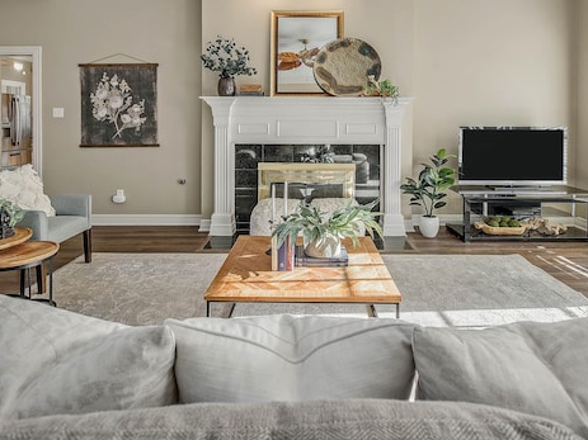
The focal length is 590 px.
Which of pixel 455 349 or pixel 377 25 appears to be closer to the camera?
pixel 455 349

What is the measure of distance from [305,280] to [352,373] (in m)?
1.92

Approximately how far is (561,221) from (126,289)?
189 inches

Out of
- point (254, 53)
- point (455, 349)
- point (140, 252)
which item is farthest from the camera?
point (254, 53)

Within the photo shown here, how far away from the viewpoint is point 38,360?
0.94 m

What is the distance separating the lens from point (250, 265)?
124 inches

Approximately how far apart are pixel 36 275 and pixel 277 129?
2.95 m

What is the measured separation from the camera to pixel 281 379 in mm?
941

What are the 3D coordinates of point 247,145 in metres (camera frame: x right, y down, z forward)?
(-0.50, -0.81, 6.34)

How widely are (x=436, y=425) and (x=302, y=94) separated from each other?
19.2ft

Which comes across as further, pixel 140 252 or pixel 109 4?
pixel 109 4

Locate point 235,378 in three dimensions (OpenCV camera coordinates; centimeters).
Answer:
(-9, 24, 92)

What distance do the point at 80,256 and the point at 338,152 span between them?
278 centimetres

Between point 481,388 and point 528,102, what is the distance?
6360mm

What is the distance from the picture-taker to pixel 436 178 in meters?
6.12

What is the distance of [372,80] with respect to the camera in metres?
6.16

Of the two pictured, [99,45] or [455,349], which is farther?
[99,45]

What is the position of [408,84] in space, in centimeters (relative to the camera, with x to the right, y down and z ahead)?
(124, -147, 631)

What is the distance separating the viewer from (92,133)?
676 cm

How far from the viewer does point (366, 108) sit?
6214mm

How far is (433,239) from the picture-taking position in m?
6.05

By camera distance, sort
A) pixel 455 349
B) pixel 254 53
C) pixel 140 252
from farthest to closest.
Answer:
pixel 254 53 > pixel 140 252 > pixel 455 349

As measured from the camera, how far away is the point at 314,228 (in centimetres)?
304
